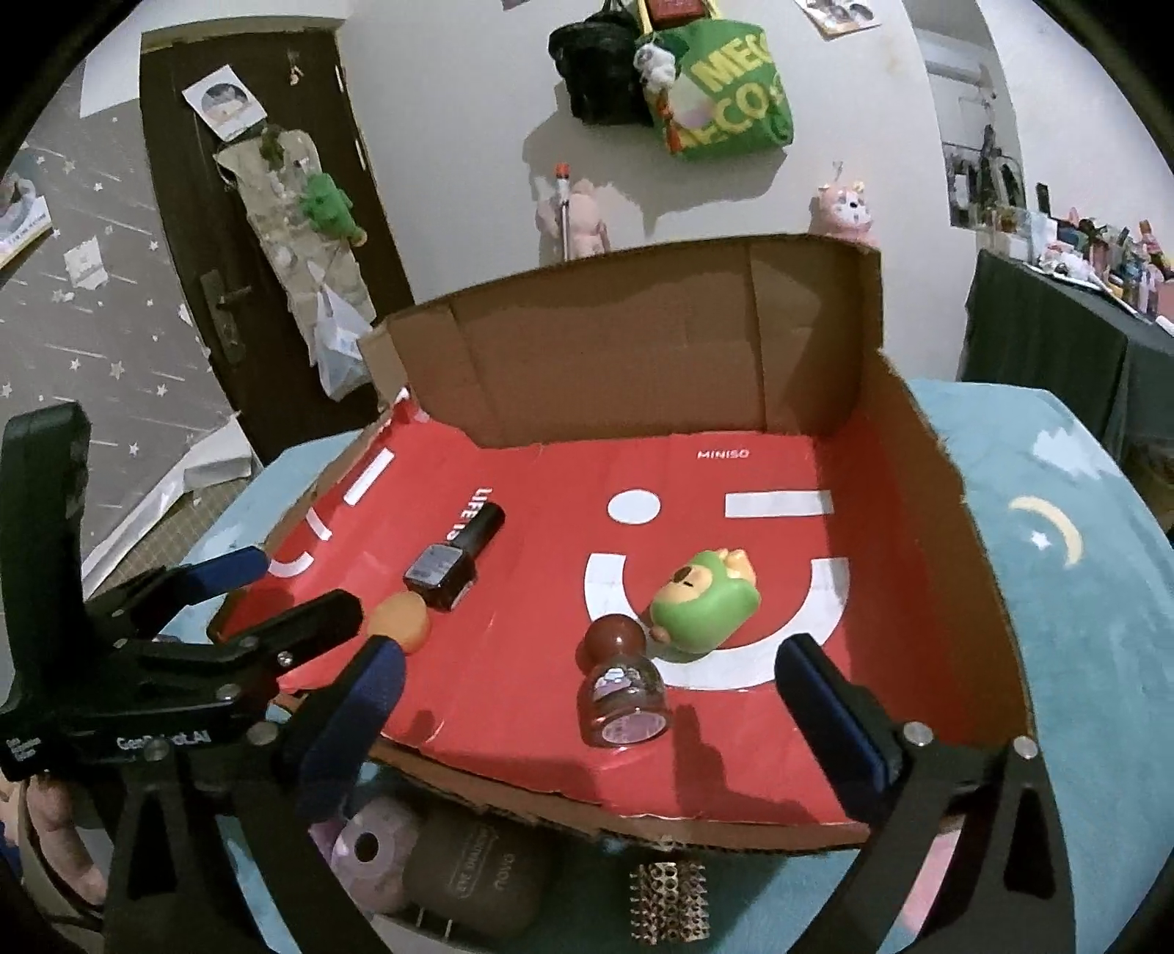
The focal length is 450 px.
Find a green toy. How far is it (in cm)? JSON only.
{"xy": [711, 594], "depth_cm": 16.7}
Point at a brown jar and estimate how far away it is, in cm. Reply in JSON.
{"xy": [625, 710], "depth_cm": 14.7}
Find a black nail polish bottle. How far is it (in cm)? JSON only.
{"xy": [442, 574], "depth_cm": 23.5}
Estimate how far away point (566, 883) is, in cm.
12.2
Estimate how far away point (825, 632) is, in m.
0.176
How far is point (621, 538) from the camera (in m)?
0.255
